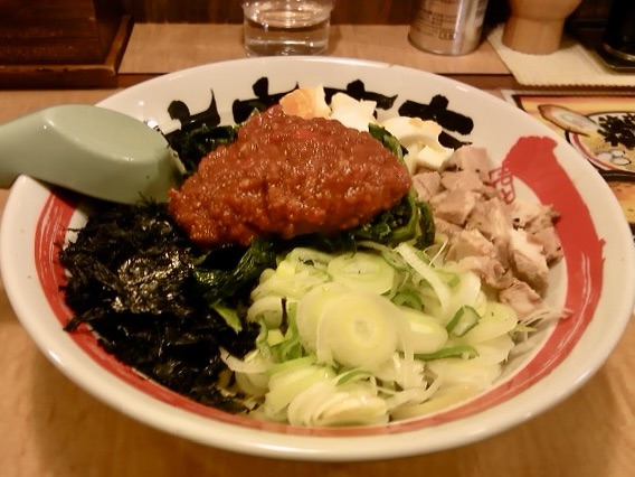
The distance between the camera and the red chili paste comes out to 36.2 cm.
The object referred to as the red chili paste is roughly 8.8 cm long.
